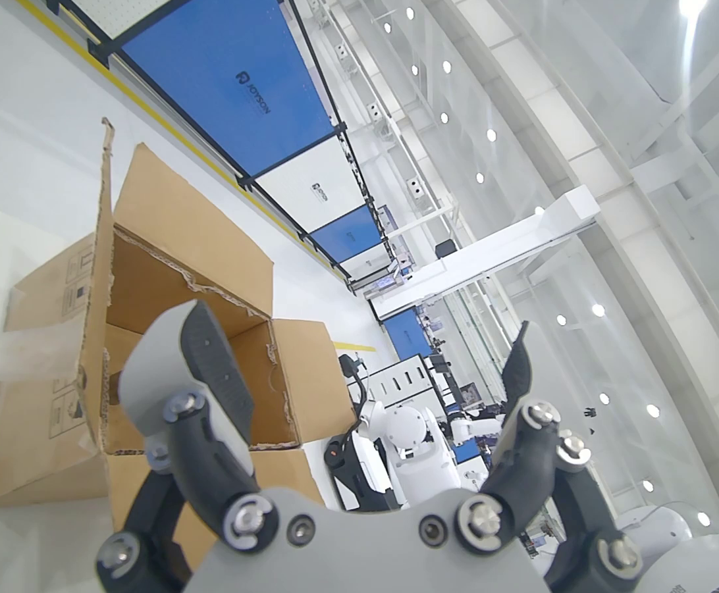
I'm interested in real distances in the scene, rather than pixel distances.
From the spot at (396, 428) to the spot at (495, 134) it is 9.74m.
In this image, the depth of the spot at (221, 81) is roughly 2.18m.
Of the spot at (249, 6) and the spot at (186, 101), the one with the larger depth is the spot at (186, 101).
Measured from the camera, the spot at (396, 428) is 0.57m away.
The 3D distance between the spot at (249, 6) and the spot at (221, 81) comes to 0.50m.
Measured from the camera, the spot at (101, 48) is 1.71m away.
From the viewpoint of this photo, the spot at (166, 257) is 0.39m away.
